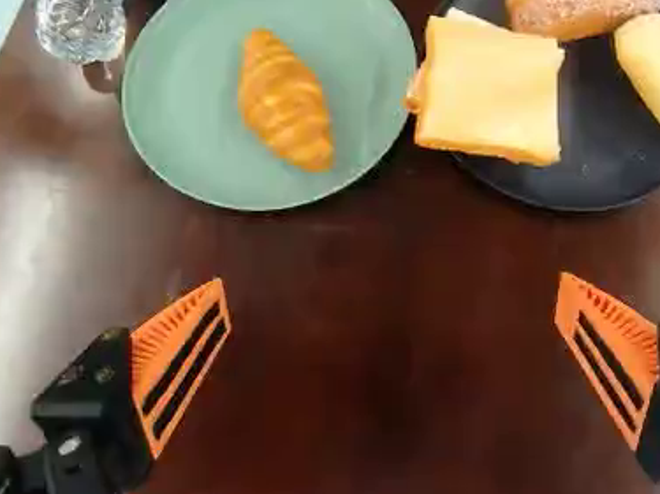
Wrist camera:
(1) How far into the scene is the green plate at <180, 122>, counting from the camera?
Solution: 38.4 cm
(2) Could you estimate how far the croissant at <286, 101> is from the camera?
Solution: 32.9 cm
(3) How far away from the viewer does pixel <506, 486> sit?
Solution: 29.0 cm
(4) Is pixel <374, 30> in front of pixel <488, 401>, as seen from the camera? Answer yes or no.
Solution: no
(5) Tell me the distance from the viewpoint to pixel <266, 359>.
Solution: 33.6 cm
